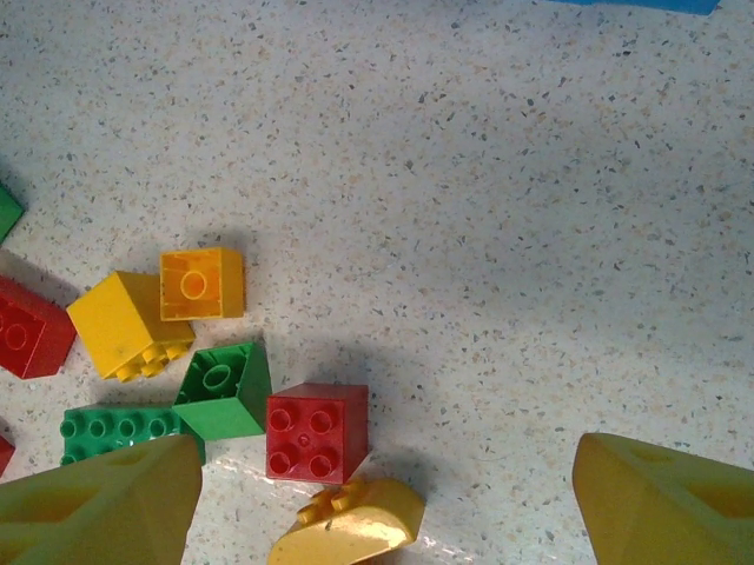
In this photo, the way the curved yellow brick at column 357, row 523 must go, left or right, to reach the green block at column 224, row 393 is left.
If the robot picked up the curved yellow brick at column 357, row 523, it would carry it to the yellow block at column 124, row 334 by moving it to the left in the frame.
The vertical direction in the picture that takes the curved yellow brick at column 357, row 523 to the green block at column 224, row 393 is up.
